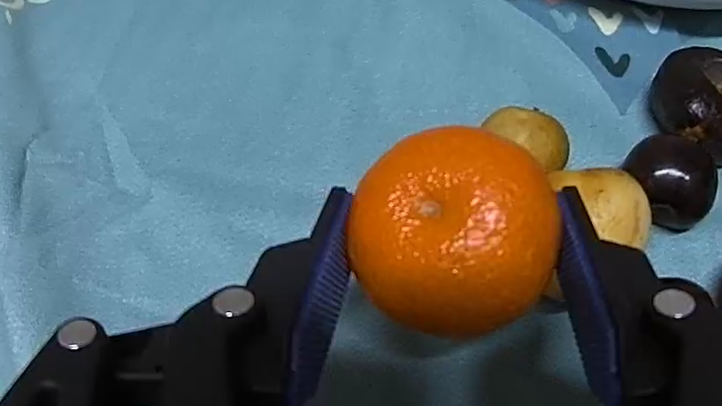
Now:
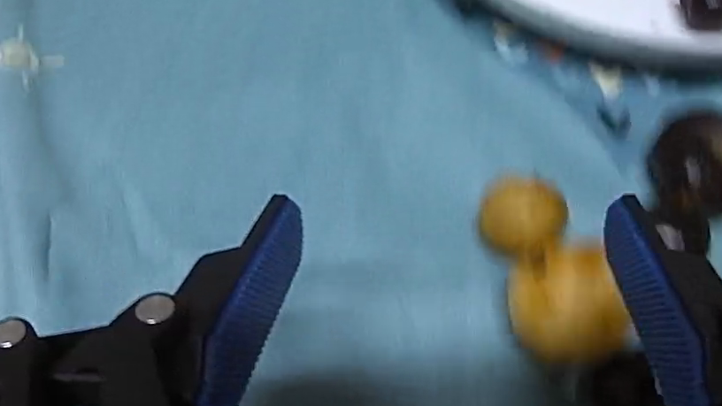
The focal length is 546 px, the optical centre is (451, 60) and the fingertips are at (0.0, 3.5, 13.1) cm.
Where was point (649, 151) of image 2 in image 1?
[649, 90]
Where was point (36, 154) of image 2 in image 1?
[16, 89]
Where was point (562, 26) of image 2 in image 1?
out of view
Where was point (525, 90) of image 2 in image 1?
[521, 28]
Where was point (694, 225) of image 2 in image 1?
[698, 164]
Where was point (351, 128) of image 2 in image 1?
[342, 61]
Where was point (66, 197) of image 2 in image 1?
[45, 131]
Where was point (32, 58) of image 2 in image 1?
out of view
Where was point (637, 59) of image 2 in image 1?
out of view
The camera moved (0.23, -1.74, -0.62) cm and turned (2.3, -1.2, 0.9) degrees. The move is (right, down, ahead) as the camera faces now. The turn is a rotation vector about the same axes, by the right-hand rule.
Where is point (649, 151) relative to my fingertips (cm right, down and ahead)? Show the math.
Match in image 1: (649, 90)
Lens distortion: too large to triangulate
Depth by eye ≈ 18.9 cm
Right of the camera ≈ 7.2 cm
Down from the camera ≈ 3.3 cm
From the fingertips = (right, down, depth) - fingertips = (7.2, 3.3, 18.9) - (0.0, 3.5, 13.1) = (7.2, -0.2, 5.8) cm
Between the fingers? no
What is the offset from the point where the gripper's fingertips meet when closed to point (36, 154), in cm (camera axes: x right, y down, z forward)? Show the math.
Match in image 1: (16, 89)
Lens distortion: too large to triangulate
Depth by eye ≈ 16.4 cm
Right of the camera ≈ -16.1 cm
Down from the camera ≈ 3.6 cm
From the fingertips = (right, down, depth) - fingertips = (-16.1, 3.6, 16.4) - (0.0, 3.5, 13.1) = (-16.1, 0.1, 3.3) cm
Between the fingers? no
